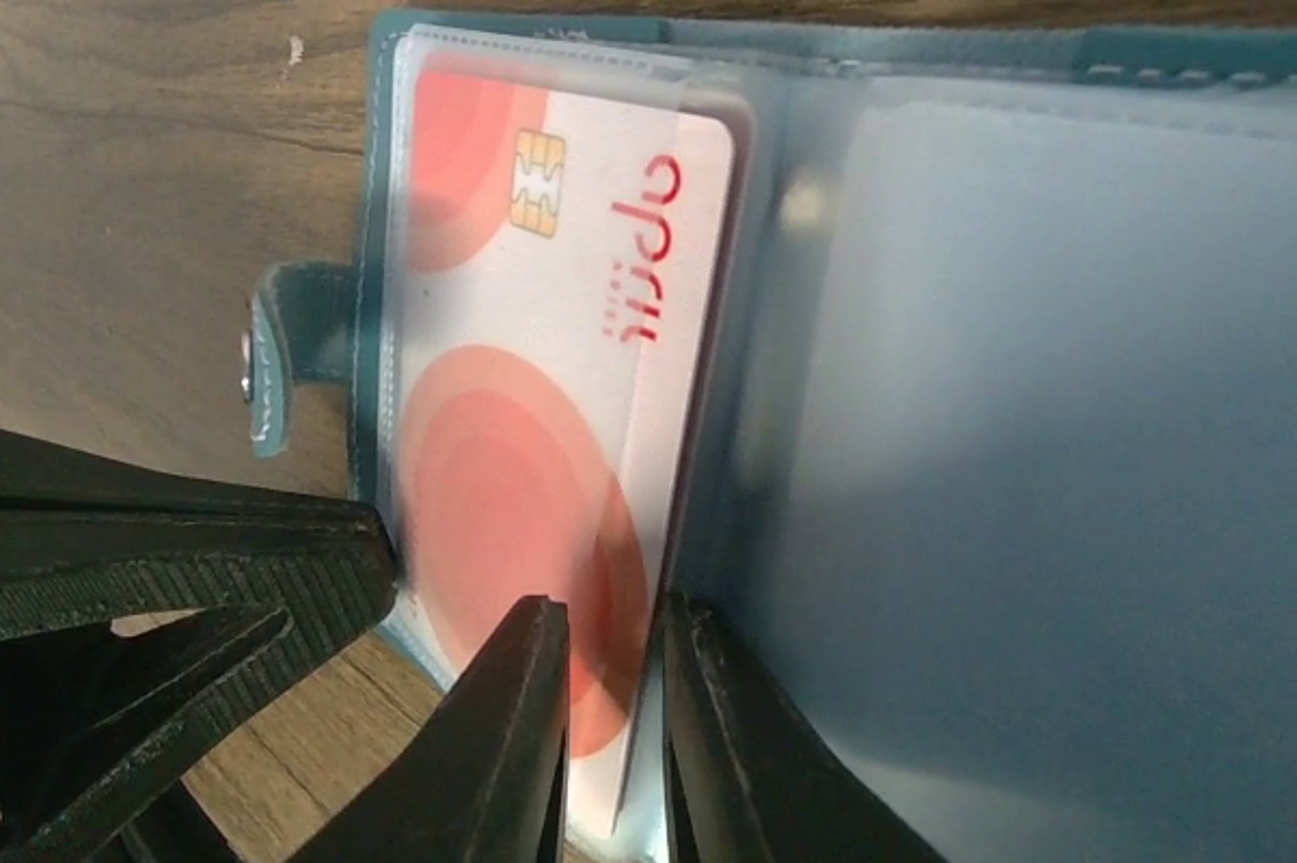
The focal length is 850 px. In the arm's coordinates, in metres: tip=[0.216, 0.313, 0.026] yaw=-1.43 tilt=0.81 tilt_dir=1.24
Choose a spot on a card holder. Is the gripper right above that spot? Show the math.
Card holder: at (991, 400)
Going straight down, the gripper lands at: (621, 646)
Offset right in the image ≈ 0.037 m
Offset up in the image ≈ 0.032 m
Image right, in the arm's axes = (cos(yaw), sin(yaw)) = (cos(-1.43), sin(-1.43)) = (0.140, -0.990)
Image up, in the arm's axes = (-sin(yaw), cos(yaw)) = (0.990, 0.140)
Move = offset right × image right + offset up × image up = 0.037 × (0.140, -0.990) + 0.032 × (0.990, 0.140) = (0.037, -0.032) m
Target = tip + move = (0.216, 0.313) + (0.037, -0.032) = (0.253, 0.281) m
Length of the move = √(0.037² + (-0.032)²) = 0.049 m
Lined up (within 0.02 m)? 0.049 ≥ 0.02, so no
